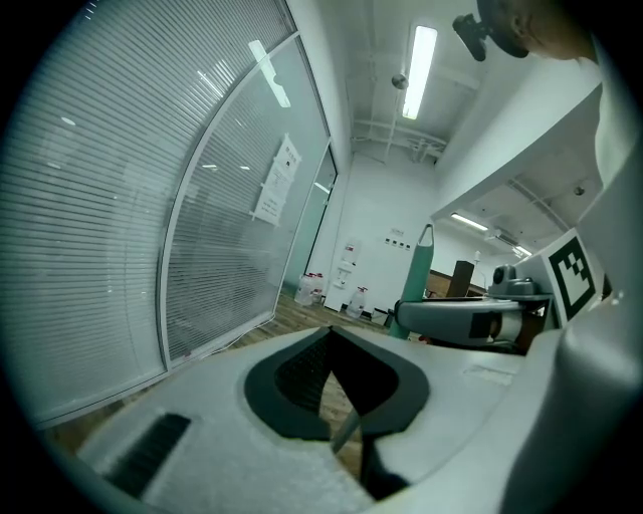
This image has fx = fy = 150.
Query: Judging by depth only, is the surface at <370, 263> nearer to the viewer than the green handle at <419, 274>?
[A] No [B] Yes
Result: A
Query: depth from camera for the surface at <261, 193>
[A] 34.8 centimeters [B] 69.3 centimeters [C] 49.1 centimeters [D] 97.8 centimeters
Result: D
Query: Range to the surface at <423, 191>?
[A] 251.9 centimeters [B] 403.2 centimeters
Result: A
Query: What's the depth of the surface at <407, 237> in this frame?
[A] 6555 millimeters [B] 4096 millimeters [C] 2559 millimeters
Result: C
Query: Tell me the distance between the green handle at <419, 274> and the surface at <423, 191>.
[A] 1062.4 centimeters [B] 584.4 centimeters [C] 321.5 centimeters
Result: C
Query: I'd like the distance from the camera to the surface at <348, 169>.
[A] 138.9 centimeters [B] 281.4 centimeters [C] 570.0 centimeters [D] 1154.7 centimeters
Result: B
